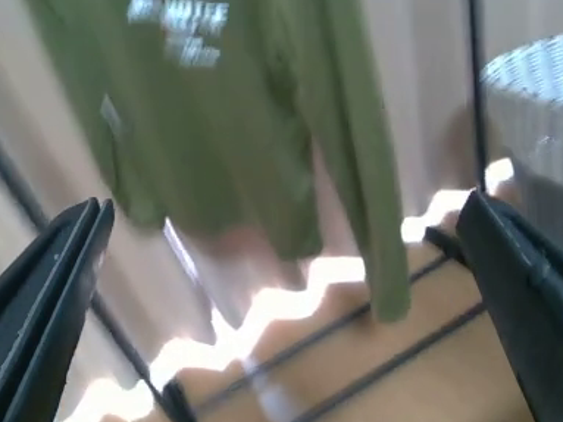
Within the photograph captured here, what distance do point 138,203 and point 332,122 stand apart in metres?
0.418

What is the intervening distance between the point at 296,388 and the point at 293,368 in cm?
5.1

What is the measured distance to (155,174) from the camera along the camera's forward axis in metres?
0.761

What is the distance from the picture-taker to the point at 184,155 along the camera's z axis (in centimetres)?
71.9

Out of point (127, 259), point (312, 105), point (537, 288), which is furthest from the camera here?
point (127, 259)

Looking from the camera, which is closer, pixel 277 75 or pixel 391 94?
pixel 277 75

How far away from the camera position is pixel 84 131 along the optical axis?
0.738 m

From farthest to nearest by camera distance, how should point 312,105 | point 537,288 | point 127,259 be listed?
point 127,259
point 312,105
point 537,288

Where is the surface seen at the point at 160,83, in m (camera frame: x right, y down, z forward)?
(-0.164, -0.172, 0.646)

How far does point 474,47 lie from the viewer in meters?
0.839

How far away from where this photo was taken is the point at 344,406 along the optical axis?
3.199ft

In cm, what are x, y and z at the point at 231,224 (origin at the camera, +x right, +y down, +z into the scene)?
(-8.7, 2.2, 81.0)

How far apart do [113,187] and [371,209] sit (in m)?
0.429

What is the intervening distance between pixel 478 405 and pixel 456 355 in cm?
11.3

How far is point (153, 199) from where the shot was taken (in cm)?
82.7

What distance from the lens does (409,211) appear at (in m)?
1.242

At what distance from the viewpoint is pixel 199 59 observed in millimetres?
582

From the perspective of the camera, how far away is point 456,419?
91.4 cm

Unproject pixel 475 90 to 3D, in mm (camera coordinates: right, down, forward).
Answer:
(339, -212, 887)

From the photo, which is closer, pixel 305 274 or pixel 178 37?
pixel 178 37

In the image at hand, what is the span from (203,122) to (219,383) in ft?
2.168

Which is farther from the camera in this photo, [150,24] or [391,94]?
[391,94]

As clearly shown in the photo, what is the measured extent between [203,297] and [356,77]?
69.6 centimetres
